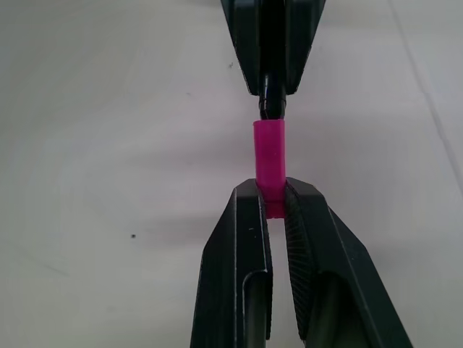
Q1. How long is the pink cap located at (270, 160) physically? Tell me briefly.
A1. Roughly 3.1 centimeters.

